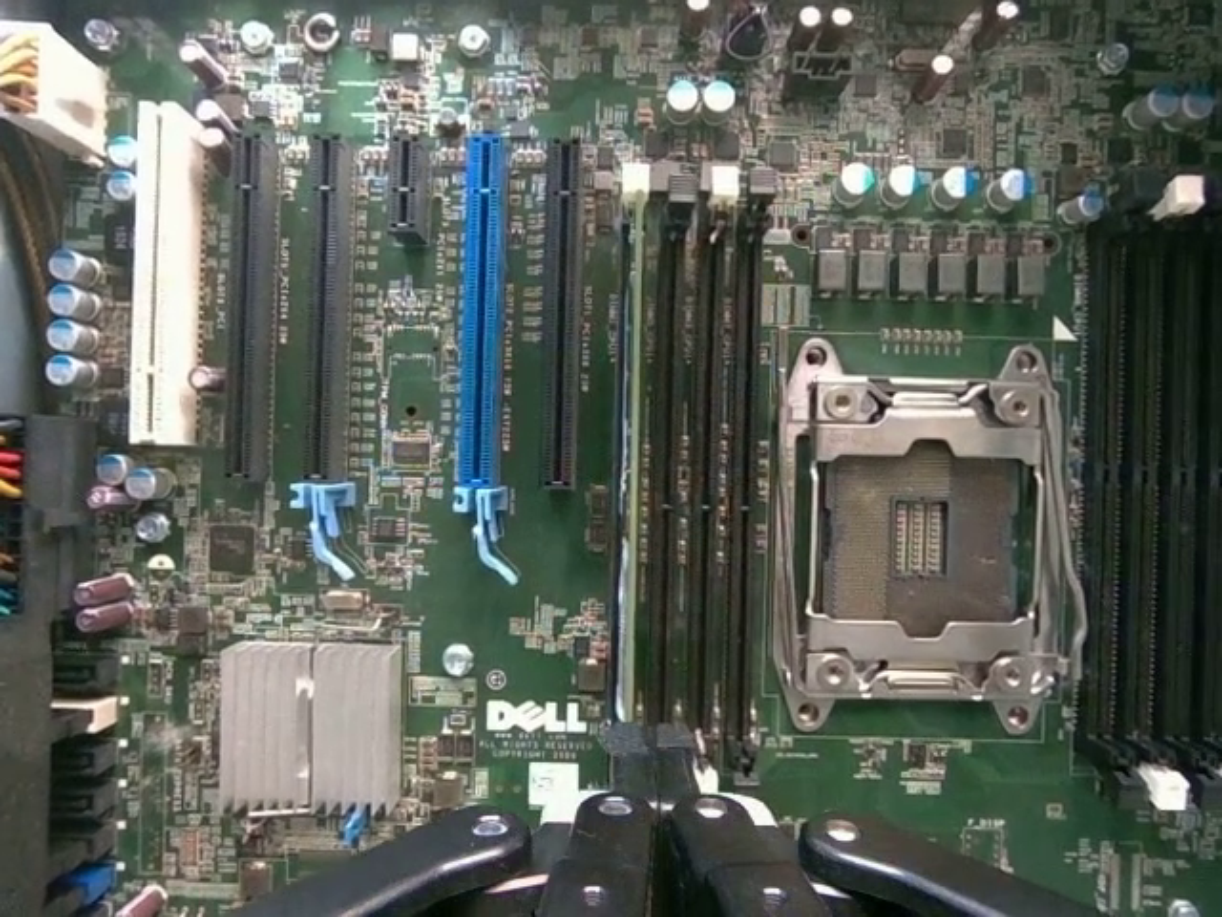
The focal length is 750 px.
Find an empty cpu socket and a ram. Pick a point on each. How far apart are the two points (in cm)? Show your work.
Empty cpu socket: at (930, 518), depth: about 20.0 cm
Ram: at (625, 480), depth: about 20.0 cm
Gap in the image plane: about 8.2 cm
Depth gap = 20.0 - 20.0 = 0.0 cm
Distance = sqrt(gap in the image plane^2 + depth gap^2) = sqrt(8.2^2 + 0.0^2) = 8.2 cm
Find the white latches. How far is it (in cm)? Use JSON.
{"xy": [634, 182], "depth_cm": 18.5}
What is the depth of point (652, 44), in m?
0.20
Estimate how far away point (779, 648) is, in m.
0.20
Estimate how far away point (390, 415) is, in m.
0.20
